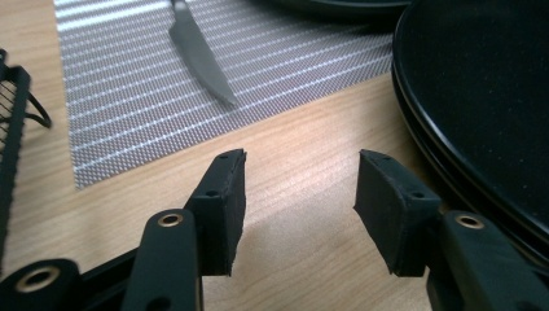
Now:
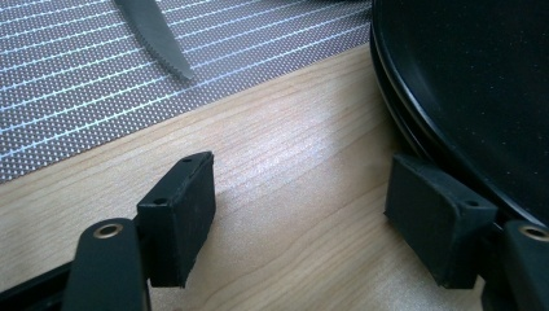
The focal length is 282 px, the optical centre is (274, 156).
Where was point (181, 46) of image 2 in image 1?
[226, 76]
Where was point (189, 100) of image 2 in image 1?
[232, 122]
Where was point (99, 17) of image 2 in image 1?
[159, 54]
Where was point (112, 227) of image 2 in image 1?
[173, 217]
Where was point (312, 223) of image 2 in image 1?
[339, 229]
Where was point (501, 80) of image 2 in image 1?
[520, 103]
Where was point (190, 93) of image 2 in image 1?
[233, 116]
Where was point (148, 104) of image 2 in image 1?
[198, 125]
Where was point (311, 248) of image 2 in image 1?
[337, 251]
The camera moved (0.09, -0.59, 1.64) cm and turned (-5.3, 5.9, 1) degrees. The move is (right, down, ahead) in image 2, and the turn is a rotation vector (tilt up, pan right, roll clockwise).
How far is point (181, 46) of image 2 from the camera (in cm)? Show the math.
Match in image 1: (226, 76)
Lens distortion: small
Corrected for the turn = (226, 76) rotated by (5.3, -5.9, -1) degrees = (192, 46)
Disparity in x = 192 - 181 = 11 px
Pixels from centre = 192 - 274 = -82 px
Depth = (focal length * move right - pixels from centre * move ahead) / disparity = (282 * 0.09 - (-82) * 1.64) / 11 = (25.38 - (-134.48)) / 11 = 159.86 / 11 = 14.5 cm
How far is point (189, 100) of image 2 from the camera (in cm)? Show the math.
Match in image 1: (232, 122)
Lens distortion: small
Corrected for the turn = (232, 122) rotated by (5.3, -5.9, -1) degrees = (200, 95)
Disparity in x = 200 - 189 = 11 px
Pixels from centre = 200 - 274 = -74 px
Depth = (focal length * move right - pixels from centre * move ahead) / disparity = (282 * 0.09 - (-74) * 1.64) / 11 = (25.38 - (-121.36)) / 11 = 146.74 / 11 = 13.3 cm
